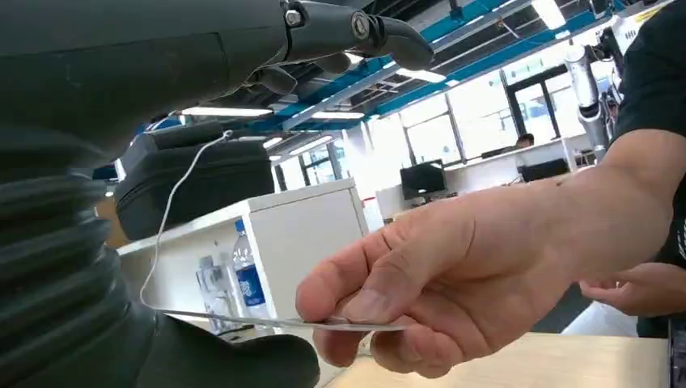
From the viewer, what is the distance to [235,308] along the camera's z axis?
0.803 metres

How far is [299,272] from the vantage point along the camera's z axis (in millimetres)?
452
